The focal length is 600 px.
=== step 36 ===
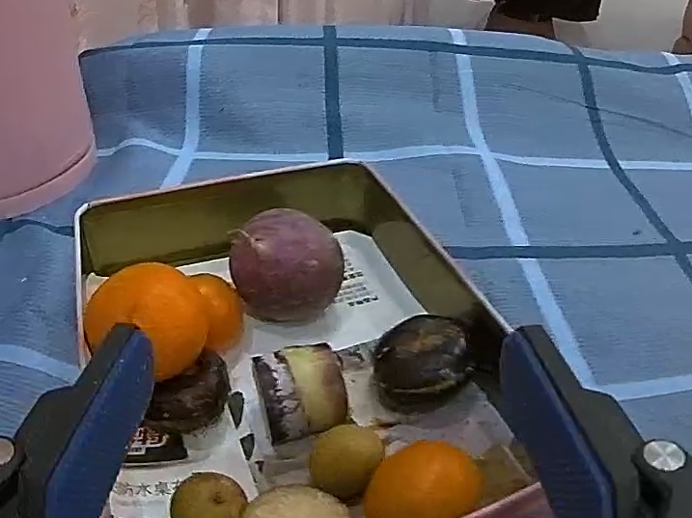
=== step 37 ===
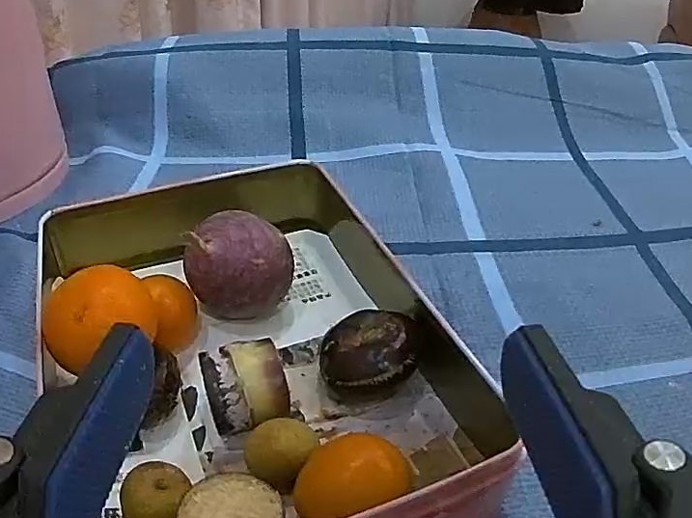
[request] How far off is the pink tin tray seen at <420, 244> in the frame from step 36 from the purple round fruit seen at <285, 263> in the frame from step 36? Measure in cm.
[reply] 6.2 centimeters
